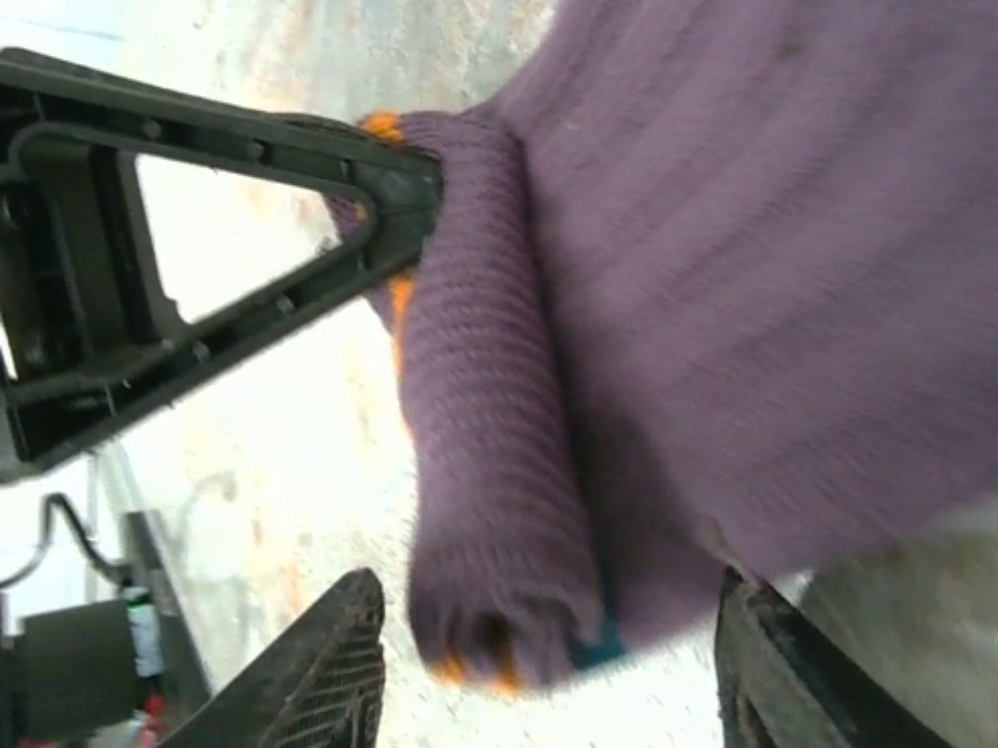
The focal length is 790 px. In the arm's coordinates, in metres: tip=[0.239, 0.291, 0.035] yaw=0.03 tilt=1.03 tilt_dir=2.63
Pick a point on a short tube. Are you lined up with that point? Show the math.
Short tube: at (496, 444)
Spot straight below the gripper: (564, 608)
Error right in the image ≈ -0.012 m
Error up in the image ≈ 0.019 m
Image right, in the arm's axes = (cos(yaw), sin(yaw)) = (cos(0.03), sin(0.03)) = (1.000, 0.030)
Image up, in the arm's axes = (-sin(yaw), cos(yaw)) = (-0.030, 1.000)
Move = error right * image right + error up * image up = -0.012 * (1.000, 0.030) + 0.019 * (-0.030, 1.000) = (-0.013, 0.019) m
Target = tip + move = (0.239, 0.291) + (-0.013, 0.019) = (0.226, 0.310) m
Length of the move = sqrt((-0.013)^2 + 0.019^2) = 0.023 m
Lined up (within 0.02 m)? 0.023 >= 0.02, so no
